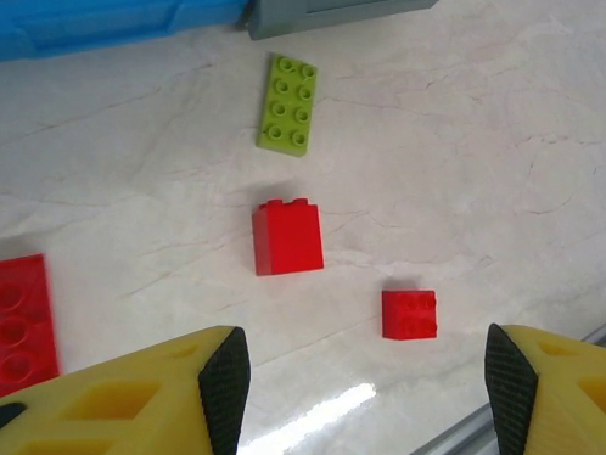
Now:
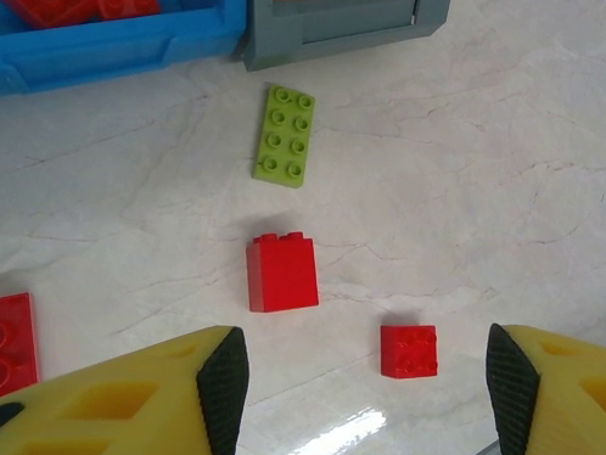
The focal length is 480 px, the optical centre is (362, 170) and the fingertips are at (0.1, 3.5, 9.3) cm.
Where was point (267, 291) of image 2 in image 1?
[272, 256]
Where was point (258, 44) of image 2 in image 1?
[264, 12]
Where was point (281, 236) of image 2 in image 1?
[287, 203]
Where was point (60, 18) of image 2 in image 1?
out of view
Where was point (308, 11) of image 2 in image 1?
out of view
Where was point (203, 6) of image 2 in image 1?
out of view
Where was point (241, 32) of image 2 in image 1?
[247, 0]
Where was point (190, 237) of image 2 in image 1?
[197, 204]
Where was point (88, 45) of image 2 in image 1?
[96, 10]
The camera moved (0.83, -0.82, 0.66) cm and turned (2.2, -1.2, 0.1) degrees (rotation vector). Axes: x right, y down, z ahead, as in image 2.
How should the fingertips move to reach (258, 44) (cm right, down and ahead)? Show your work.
Same point in image 1: (264, 12)
Lens distortion: small
Corrected for the turn = (264, 12) rotated by (-2.2, 1.2, -0.1) degrees = (275, 33)
Shift in x = 275 - 258 = 17 px
Pixels from centre = 275 - 362 = -87 px
Depth = (focal length × move right - pixels from centre × move ahead) / shift = (480 × 0.83 - (-87) × 0.66) / 17 = (398.4 - (-57.42)) / 17 = 455.82 / 17 = 26.8 cm
Right of the camera = (x - centre x) × depth / focal length = (258 - 362) × 26.8 / 480 = -5.8 cm
Down from the camera = (y - centre y) × depth / focal length = (44 - 170) × 26.8 / 480 = -7.0 cm
From the fingertips = (right, down, depth) - fingertips = (-5.8, -7.0, 26.8) - (0.1, 3.5, 9.3) = (-5.9, -10.5, 17.5) cm
Would closing now pinch that exact spot? no
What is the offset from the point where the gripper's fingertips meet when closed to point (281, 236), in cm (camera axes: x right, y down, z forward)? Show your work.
Same point in image 1: (287, 203)
Lens distortion: small
Corrected for the turn = (287, 203) rotated by (-2.2, 1.2, -0.1) degrees = (297, 222)
Shift in x = 297 - 281 = 16 px
Pixels from centre = 297 - 362 = -65 px
Depth = (focal length × move right - pixels from centre × move ahead) / shift = (480 × 0.83 - (-65) × 0.66) / 16 = (398.4 - (-42.9)) / 16 = 441.3 / 16 = 27.6 cm
Right of the camera = (x - centre x) × depth / focal length = (281 - 362) × 27.6 / 480 = -4.7 cm
Down from the camera = (y - centre y) × depth / focal length = (236 - 170) × 27.6 / 480 = 3.8 cm
From the fingertips = (right, down, depth) - fingertips = (-4.7, 3.8, 27.6) - (0.1, 3.5, 9.3) = (-4.8, 0.3, 18.3) cm
Would closing now pinch that exact spot? no
